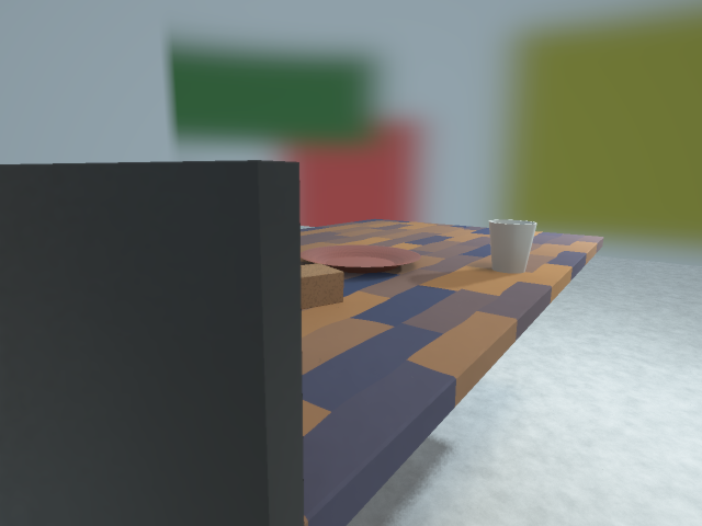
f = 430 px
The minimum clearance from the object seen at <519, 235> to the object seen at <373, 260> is 123 millimetres.
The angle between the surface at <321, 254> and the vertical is 70°.
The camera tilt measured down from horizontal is 12°.
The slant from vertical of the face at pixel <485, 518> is 90°.
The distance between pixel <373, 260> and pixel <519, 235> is 261 millimetres.
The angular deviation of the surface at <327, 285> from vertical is 0°.
